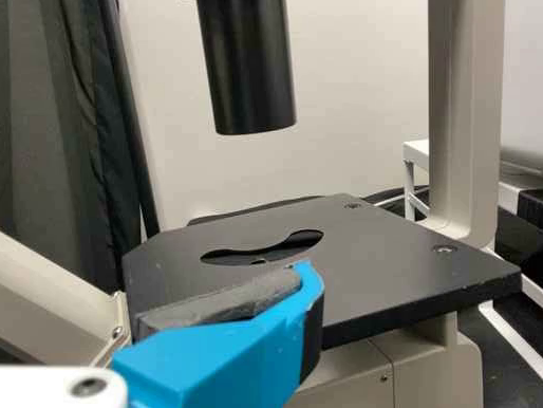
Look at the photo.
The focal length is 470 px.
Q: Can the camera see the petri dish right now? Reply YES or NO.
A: NO.
Q: Estimate how far the surface at (352, 6) lies from the surface at (412, 58) in the physical scene. In centimeters, please. Answer in a sentence.
A: In the real scene, the surface at (412, 58) and the surface at (352, 6) are separated by 15.3 centimeters, point to point.
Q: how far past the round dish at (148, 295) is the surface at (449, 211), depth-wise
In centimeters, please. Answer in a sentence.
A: I can't spot any round dish.
Q: What depth does the camera see the microscope stage at (397, 275) at? In centimeters, please. Answer in a sentence.
A: The camera is separated from the microscope stage at (397, 275) by 23.9 centimeters.
